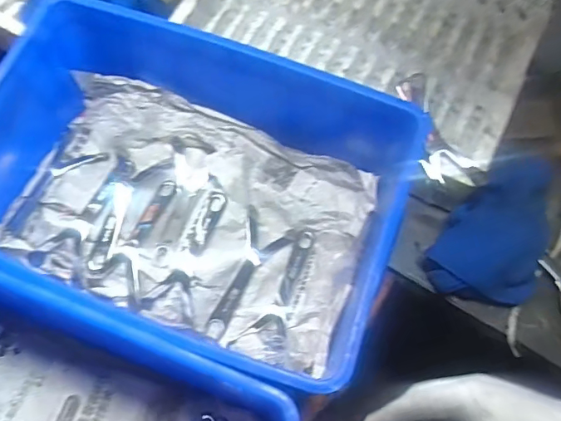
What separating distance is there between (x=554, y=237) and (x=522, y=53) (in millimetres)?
286

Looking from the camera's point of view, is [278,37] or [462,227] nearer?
[462,227]

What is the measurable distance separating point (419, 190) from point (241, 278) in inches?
11.11

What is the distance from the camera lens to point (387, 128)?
0.618m

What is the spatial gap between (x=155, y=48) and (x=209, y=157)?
0.167m

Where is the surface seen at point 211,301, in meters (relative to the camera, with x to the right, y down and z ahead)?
(-0.093, 0.123, 0.625)

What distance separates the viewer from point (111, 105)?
2.284ft

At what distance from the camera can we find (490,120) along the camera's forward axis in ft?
2.495

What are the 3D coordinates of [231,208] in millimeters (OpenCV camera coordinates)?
(-71, -2, 671)

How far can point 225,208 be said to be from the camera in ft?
2.204

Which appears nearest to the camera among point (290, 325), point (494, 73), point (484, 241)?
point (290, 325)

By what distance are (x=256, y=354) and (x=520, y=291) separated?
393 mm

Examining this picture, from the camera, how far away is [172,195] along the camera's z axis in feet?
2.258

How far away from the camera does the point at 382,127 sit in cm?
62.3

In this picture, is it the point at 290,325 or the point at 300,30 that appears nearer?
the point at 290,325

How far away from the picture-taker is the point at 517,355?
2.275ft

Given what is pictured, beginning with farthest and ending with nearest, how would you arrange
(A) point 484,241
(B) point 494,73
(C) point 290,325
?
1. (B) point 494,73
2. (A) point 484,241
3. (C) point 290,325

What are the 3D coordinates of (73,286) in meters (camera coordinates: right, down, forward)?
(-0.281, 0.102, 0.619)

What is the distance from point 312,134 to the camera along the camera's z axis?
0.712 m

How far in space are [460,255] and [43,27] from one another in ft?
2.073

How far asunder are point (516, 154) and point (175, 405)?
0.617 m

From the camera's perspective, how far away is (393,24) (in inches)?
31.59
